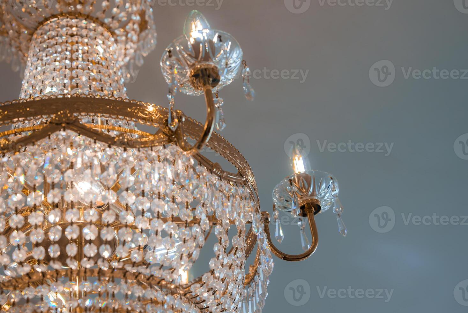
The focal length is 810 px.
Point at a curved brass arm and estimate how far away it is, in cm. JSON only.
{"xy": [203, 84], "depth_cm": 102.4}
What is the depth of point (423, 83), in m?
1.896
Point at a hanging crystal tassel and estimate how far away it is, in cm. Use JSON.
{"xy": [338, 210], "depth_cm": 129.0}
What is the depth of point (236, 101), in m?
1.892
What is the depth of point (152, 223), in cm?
101.0
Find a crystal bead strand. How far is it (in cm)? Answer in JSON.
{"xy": [171, 99], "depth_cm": 101.4}
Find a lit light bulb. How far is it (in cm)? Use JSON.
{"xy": [89, 190], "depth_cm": 100.8}
